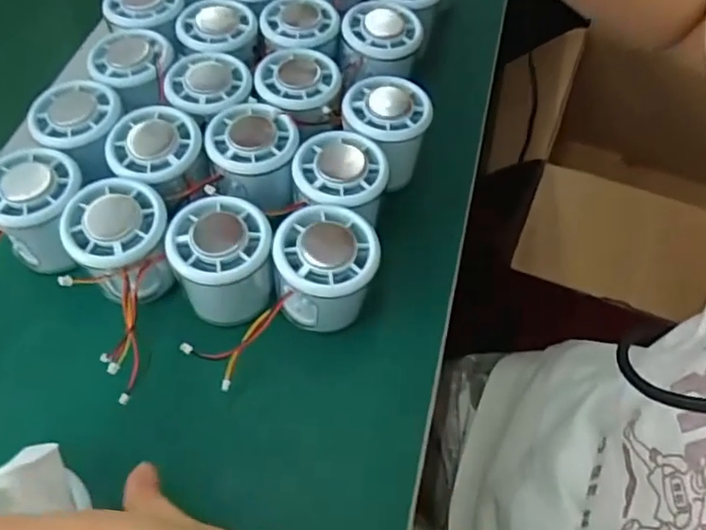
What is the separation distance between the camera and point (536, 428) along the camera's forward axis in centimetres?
43.1

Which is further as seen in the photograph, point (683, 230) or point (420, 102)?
point (683, 230)

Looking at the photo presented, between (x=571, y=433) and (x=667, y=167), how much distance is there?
1.599 ft

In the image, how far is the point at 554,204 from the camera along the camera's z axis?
54.4 centimetres

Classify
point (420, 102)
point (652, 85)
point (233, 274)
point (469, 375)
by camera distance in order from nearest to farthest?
point (233, 274) → point (420, 102) → point (469, 375) → point (652, 85)

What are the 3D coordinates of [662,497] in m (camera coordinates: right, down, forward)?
(0.149, 0.112, 0.295)

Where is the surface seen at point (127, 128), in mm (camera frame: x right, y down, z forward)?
(-139, -85, 361)

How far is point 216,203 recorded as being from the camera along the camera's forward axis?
335mm

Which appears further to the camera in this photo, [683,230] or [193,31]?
[683,230]

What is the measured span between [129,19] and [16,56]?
3.596 ft

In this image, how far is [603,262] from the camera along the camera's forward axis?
1.712ft

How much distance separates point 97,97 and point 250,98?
0.097 m

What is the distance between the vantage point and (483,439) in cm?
43.6

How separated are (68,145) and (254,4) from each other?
7.15 inches

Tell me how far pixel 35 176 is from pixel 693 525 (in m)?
0.381

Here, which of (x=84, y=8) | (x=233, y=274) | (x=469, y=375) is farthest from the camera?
(x=84, y=8)

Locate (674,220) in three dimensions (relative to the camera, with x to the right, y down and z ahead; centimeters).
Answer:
(27.0, -3.8, 51.5)

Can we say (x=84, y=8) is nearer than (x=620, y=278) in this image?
No

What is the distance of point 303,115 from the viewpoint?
0.386 metres

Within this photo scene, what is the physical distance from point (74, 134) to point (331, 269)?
18.5cm

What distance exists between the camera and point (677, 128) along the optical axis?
2.324ft

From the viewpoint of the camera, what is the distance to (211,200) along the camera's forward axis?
336 millimetres

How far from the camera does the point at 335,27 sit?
0.424 metres
